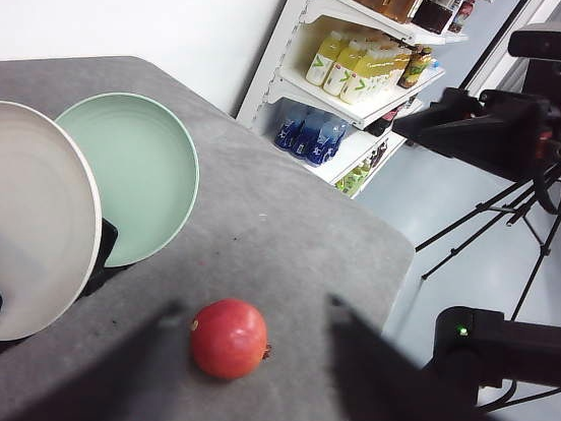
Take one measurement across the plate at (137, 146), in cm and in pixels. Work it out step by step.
Real size ≈ 19.2 cm
Edge pixels: (111, 92), (163, 245)
Size in pixels = √((163 − 111)² + (245 − 92)²) = 162 px
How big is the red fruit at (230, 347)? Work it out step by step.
Real size ≈ 7.8 cm
Edge pixels: (230, 299), (230, 378)
Size in pixels = 378 − 299 = 79 px
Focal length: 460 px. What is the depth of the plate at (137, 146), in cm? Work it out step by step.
Depth = focal length × real size / size in pixels = 460 × 19.2 / 162 = 54.5 cm
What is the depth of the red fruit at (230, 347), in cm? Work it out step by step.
Depth = focal length × real size / size in pixels = 460 × 7.8 / 79 = 45.4 cm
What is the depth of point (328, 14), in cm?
155.8
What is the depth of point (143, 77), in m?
1.054
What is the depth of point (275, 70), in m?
1.683
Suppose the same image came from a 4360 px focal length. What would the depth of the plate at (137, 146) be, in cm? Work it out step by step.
Depth = focal length × real size / size in pixels = 4360 × 19.2 / 162 = 516.7 cm
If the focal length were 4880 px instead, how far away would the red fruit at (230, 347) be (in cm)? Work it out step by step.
Depth = focal length × real size / size in pixels = 4880 × 7.8 / 79 = 481.8 cm
